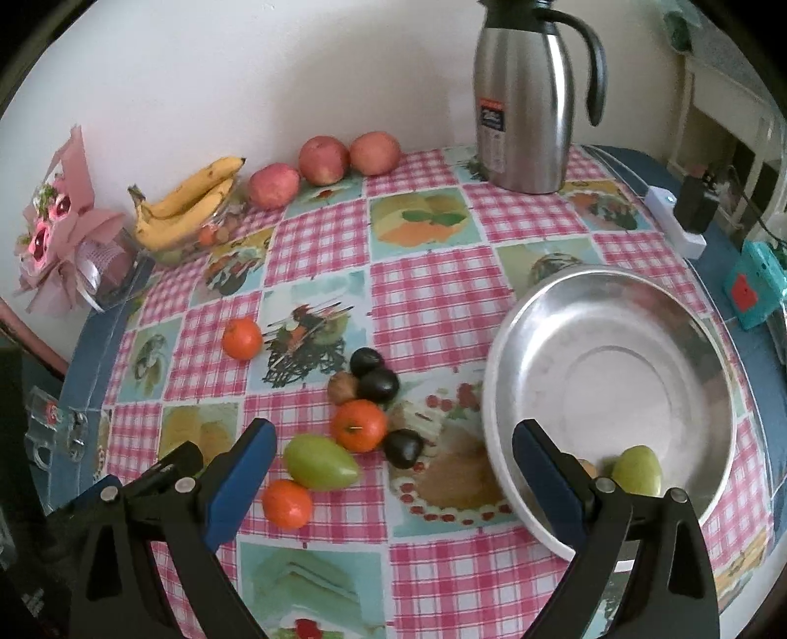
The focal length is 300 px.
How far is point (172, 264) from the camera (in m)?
0.382
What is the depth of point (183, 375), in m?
0.270
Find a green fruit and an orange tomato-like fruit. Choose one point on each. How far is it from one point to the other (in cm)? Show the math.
Green fruit: at (315, 460), depth ≈ 17.2 cm
Orange tomato-like fruit: at (359, 424), depth ≈ 18.5 cm
Offset across the image ≈ 3.4 cm
Depth offset = 18.5 - 17.2 = 1.3 cm
Straight-line distance = √(offset across the image² + depth offset²) = √(3.4² + 1.3²) = 3.6 cm
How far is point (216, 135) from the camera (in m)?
0.338
